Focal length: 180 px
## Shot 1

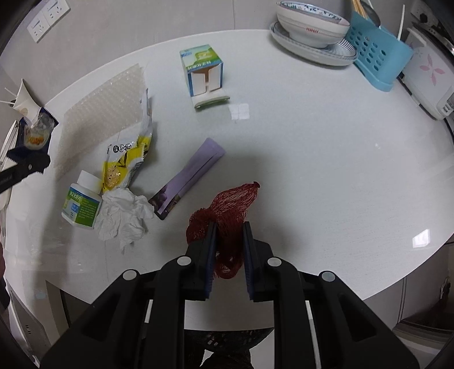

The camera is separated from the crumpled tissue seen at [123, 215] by seventeen centimetres.
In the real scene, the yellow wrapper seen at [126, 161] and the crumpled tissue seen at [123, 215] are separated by six centimetres, point to point.
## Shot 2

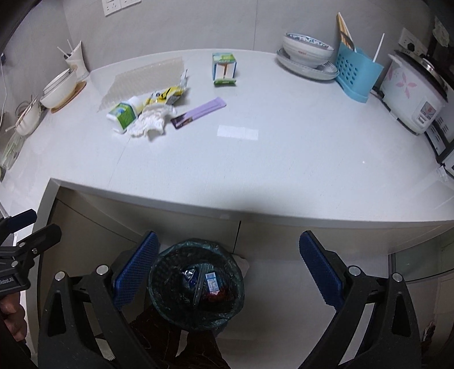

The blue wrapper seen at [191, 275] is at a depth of sixty-three centimetres.
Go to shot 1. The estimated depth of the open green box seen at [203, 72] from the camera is nineteen centimetres.
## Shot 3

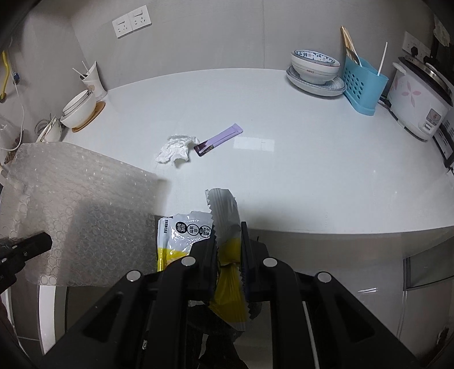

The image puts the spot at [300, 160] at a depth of thirty centimetres.
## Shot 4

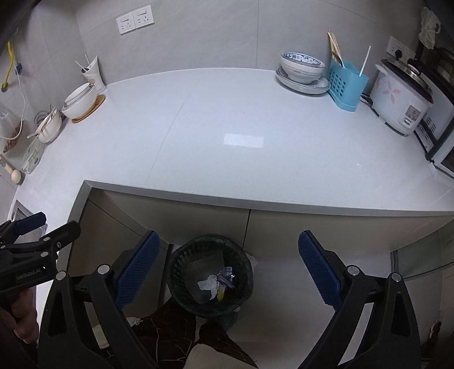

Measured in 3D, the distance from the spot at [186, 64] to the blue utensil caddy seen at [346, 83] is fifty-eight centimetres.
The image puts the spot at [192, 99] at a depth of forty-seven centimetres.
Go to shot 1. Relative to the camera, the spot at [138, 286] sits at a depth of six centimetres.
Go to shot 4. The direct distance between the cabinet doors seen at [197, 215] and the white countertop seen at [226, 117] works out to twenty-six centimetres.
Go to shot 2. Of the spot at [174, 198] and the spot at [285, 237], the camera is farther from the spot at [285, 237].
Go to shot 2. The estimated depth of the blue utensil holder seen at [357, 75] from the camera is twenty-nine centimetres.
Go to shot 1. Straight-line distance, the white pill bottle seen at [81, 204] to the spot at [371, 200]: thirty-four centimetres.
